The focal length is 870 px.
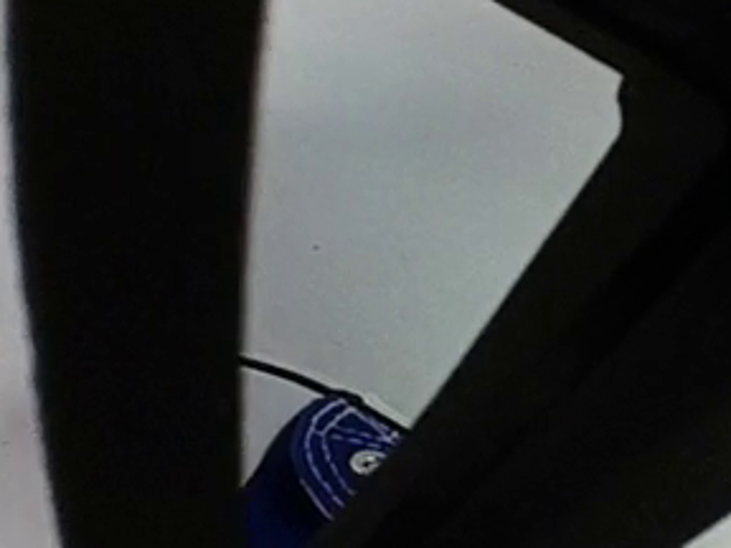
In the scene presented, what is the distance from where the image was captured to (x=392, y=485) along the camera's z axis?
5.9 centimetres

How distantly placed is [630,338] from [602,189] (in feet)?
0.06

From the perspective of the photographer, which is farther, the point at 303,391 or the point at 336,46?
the point at 336,46

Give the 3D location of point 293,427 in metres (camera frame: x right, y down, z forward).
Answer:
(-0.015, 0.031, 0.172)

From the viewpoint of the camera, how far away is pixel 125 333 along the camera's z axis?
0.117ft

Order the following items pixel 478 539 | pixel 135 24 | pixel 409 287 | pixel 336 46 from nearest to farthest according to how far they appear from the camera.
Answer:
pixel 135 24
pixel 478 539
pixel 409 287
pixel 336 46

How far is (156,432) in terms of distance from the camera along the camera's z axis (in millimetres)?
38

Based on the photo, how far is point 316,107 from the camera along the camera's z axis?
0.916 ft

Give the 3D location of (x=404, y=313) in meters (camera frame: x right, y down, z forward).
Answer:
(0.011, 0.011, 0.232)

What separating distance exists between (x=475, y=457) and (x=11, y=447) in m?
0.22

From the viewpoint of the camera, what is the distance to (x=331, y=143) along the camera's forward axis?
0.27 metres

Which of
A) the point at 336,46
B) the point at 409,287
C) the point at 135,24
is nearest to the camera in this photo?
the point at 135,24

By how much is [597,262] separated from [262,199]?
211mm

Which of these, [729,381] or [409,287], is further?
[409,287]

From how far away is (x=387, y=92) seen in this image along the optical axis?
0.28 metres

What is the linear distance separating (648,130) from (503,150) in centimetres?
19.0

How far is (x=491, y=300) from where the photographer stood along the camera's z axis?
0.744 feet

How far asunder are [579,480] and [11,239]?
0.884 feet

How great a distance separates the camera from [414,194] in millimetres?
252

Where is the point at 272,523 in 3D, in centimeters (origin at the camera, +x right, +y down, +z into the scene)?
(-1.9, 4.8, 16.4)

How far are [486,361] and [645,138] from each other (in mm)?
22

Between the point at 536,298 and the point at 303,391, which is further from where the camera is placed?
the point at 303,391

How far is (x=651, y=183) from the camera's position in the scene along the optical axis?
61 mm
